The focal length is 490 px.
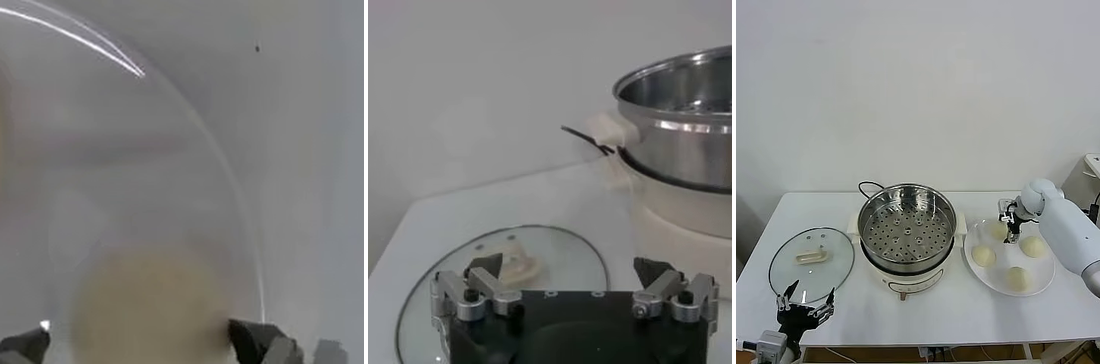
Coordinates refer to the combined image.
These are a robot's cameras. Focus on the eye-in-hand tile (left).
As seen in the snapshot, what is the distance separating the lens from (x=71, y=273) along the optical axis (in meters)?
0.232

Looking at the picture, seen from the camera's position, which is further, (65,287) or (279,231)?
(279,231)

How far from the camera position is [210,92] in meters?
0.280

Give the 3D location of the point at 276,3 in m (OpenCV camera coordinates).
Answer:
(0.054, -0.104, 0.305)

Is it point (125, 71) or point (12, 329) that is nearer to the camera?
point (12, 329)

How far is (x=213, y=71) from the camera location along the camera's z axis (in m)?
0.282

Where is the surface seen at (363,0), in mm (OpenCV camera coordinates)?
(112, -113, 335)

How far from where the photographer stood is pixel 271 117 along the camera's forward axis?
0.297 m

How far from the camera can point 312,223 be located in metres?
0.303

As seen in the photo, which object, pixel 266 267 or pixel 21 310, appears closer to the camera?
pixel 21 310

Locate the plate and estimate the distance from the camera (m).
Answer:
[81, 137], 0.238 m

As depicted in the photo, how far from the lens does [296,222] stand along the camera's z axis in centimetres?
29.8

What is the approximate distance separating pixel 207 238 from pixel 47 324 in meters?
0.096

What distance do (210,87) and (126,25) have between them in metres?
0.057

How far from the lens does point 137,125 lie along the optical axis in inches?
9.79

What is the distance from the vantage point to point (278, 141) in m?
0.297

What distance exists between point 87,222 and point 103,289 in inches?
1.43
